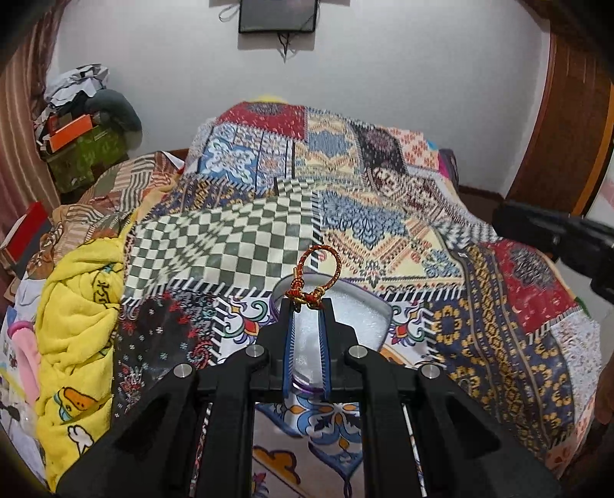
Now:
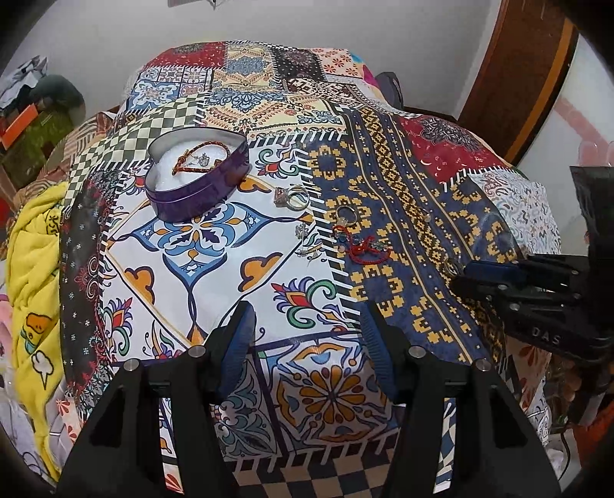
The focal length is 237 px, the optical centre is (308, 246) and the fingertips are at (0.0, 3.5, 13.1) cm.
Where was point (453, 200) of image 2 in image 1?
[535, 354]
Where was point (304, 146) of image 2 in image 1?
[430, 305]
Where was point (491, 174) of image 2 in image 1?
[565, 323]
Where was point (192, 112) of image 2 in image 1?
[307, 234]
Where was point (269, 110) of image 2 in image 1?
[396, 251]
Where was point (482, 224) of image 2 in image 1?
[553, 377]
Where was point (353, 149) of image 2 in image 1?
[467, 306]
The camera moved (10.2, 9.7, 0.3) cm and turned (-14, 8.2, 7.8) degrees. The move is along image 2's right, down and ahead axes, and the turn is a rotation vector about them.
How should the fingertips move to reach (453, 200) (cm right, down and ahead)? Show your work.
Same point in image 1: (535, 354)
Lens distortion: too large to triangulate
Depth by eye: about 21.4 cm
Right of the camera: about 15.5 cm
Down from the camera: about -4.9 cm
From the fingertips = (right, down, depth) - fingertips = (15.5, -4.9, 21.4) - (0.0, 3.5, 13.1) = (15.5, -8.4, 8.3) cm
Would closing now pinch that exact spot? no
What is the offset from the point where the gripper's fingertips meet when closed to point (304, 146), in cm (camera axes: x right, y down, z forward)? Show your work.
Same point in image 1: (430, 305)
Lens distortion: too large to triangulate
Depth by eye: about 23.7 cm
Right of the camera: about -0.4 cm
Down from the camera: about -10.8 cm
From the fingertips = (right, down, depth) - fingertips = (-0.4, -10.8, 23.7) - (0.0, 3.5, 13.1) = (-0.4, -14.3, 10.6) cm
Would closing now pinch that exact spot? no
